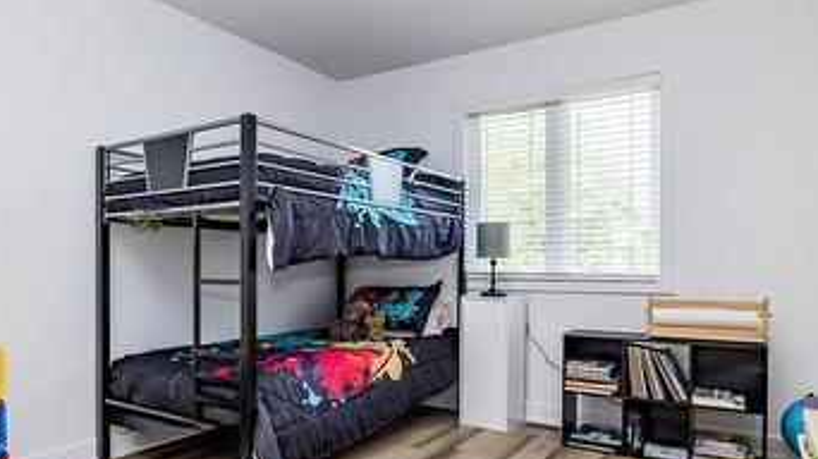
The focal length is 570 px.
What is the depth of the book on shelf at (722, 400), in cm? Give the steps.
Edge pixels: (691, 395), (746, 402)
Physical size ≈ 26.2 cm
Size in the image = √((746 - 691)² + (402 - 395)²) = 55 px
Distance from the camera = focal length × physical size / size in the image = 570 × 26.2 / 55 = 271.5 cm
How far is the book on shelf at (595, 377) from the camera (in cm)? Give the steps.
Edge pixels: (563, 374), (620, 379)
Physical size ≈ 30.5 cm
Size in the image = √((620 - 563)² + (379 - 374)²) = 57 px
Distance from the camera = focal length × physical size / size in the image = 570 × 30.5 / 57 = 305.0 cm
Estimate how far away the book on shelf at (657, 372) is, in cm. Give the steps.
Edge pixels: (625, 376), (687, 377)
Physical size ≈ 30.7 cm
Size in the image = √((687 - 625)² + (377 - 376)²) = 62 px
Distance from the camera = focal length × physical size / size in the image = 570 × 30.7 / 62 = 282.2 cm
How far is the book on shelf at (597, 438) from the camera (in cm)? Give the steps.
Edge pixels: (569, 434), (621, 442)
Physical size ≈ 28.4 cm
Size in the image = √((621 - 569)² + (442 - 434)²) = 53 px
Distance from the camera = focal length × physical size / size in the image = 570 × 28.4 / 53 = 305.4 cm
